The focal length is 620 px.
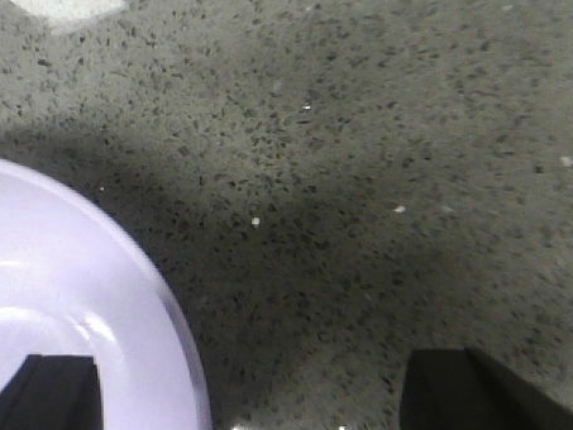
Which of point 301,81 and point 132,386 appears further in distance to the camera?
point 301,81

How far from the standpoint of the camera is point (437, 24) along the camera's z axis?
0.693 ft

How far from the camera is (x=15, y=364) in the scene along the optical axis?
0.614 feet

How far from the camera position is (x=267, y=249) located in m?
0.20

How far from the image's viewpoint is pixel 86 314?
7.33 inches

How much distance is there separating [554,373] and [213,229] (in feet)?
0.38

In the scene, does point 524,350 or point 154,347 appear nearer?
point 154,347

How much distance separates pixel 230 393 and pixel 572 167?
131mm

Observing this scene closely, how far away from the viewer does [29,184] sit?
0.15 metres

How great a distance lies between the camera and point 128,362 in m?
0.18

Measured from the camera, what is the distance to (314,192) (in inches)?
8.10

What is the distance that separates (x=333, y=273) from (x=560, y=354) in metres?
0.07

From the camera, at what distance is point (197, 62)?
8.25 inches

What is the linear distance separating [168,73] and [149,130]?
0.067ft

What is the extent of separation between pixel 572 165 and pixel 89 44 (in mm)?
162

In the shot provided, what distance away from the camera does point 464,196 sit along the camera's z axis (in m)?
0.20

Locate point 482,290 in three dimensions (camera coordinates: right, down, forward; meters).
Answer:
(0.062, 0.024, 0.203)

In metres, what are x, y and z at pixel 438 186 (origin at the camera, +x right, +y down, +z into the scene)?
(0.049, -0.009, 0.206)

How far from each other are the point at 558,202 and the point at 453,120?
42 mm

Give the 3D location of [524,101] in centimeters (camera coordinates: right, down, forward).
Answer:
(7.6, -3.6, 20.8)

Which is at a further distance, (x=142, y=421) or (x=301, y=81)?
(x=301, y=81)
